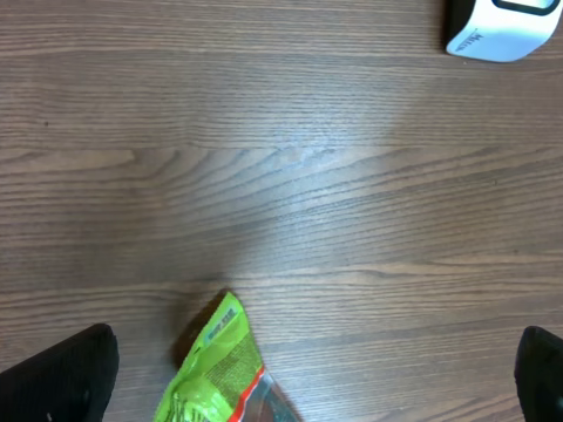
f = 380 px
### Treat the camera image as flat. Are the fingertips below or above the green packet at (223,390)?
above

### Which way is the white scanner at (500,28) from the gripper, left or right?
right

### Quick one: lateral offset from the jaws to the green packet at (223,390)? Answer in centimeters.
left 7.2 centimeters

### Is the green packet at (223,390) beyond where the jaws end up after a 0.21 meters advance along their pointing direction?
no

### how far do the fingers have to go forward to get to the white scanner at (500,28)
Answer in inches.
12.3 inches

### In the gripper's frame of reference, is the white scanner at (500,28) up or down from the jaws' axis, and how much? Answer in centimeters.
up 7.1 centimeters

